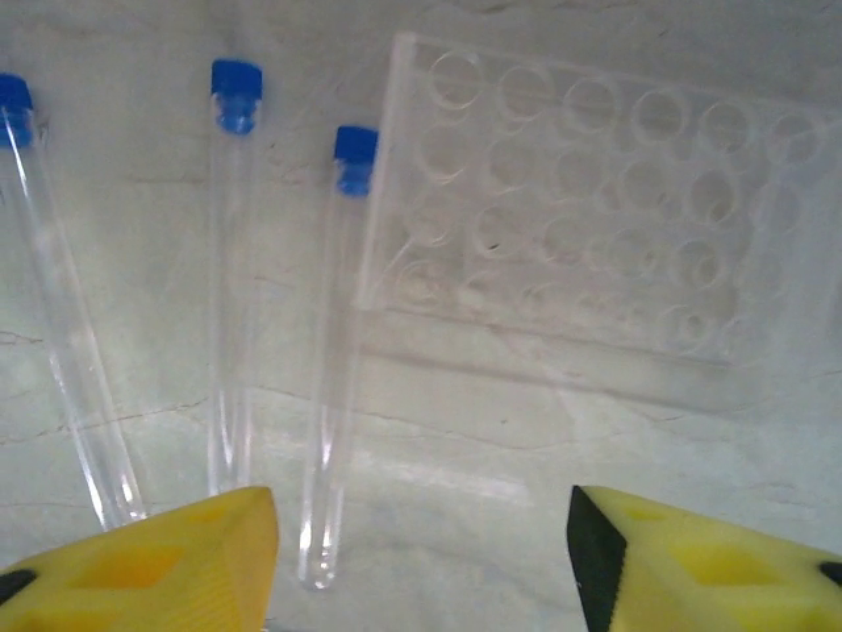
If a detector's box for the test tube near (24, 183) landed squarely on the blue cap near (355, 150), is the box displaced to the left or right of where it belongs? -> Right
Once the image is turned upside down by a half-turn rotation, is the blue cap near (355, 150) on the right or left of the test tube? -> Left
